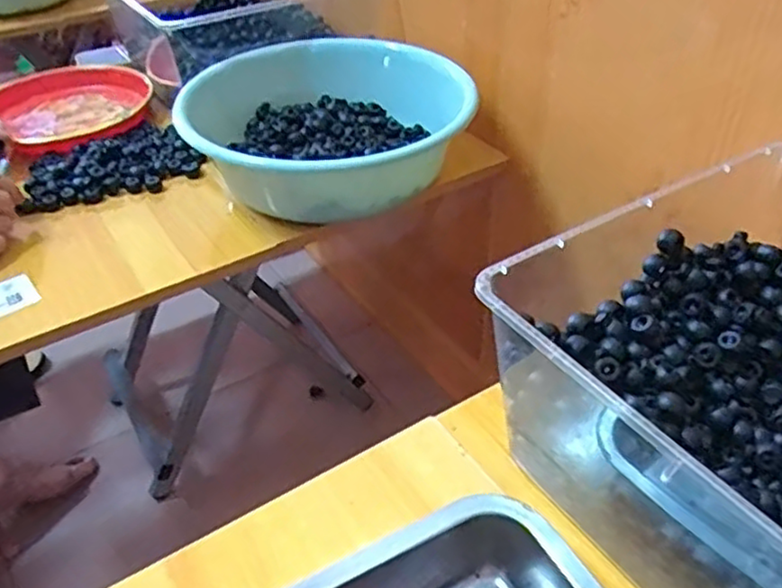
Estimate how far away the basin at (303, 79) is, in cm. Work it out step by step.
Opposite edges: (183, 139), (478, 90)
Actual size ≈ 31.5 cm
Size in the image = √((478 − 183)² + (139 − 90)²) = 299 px
Focal length ≈ 690 px
Depth = focal length × actual size / size in the image = 690 × 31.5 / 299 = 72.7 cm
